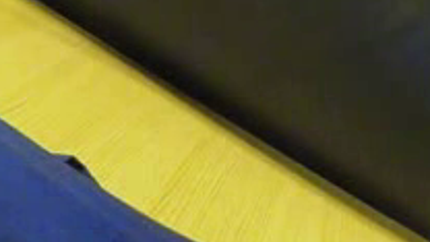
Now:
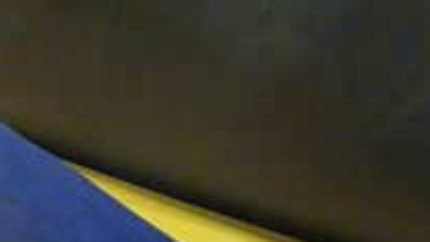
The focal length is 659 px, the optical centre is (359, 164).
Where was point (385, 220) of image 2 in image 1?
[348, 141]
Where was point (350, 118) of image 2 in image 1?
[354, 34]
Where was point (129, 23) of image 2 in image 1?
out of view
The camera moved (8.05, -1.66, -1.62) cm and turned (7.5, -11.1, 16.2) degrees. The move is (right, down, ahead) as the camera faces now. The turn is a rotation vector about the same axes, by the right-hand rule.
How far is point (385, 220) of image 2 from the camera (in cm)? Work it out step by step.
Match in image 1: (348, 141)
Lens distortion: too large to triangulate
Depth ≈ 57.8 cm
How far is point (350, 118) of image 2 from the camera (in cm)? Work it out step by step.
Match in image 1: (354, 34)
Lens distortion: too large to triangulate
Depth ≈ 54.4 cm
